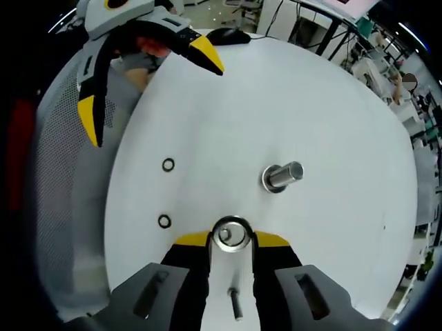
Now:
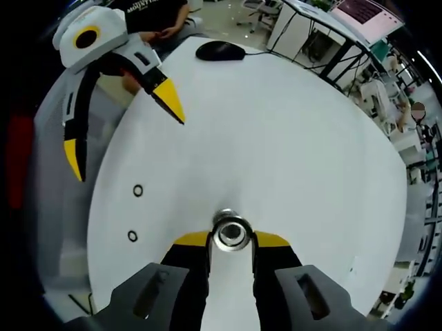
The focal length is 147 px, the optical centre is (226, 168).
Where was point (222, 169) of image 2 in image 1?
[257, 133]
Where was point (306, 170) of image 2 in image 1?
[329, 130]
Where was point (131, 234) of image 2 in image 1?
[161, 221]
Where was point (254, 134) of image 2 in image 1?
[278, 100]
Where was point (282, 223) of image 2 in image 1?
[322, 181]
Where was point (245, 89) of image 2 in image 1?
[259, 65]
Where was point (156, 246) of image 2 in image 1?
[195, 229]
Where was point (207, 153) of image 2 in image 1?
[239, 119]
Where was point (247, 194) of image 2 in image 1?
[286, 154]
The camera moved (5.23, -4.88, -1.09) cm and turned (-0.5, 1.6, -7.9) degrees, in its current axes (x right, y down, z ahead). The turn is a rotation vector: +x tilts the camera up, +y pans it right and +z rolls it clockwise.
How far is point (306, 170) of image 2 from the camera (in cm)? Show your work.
Match in image 1: (329, 130)
Lens distortion: too large to triangulate
Depth ≈ 23.0 cm
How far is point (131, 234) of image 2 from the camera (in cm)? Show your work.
Match in image 1: (161, 221)
Lens distortion: too large to triangulate
Depth ≈ 18.0 cm
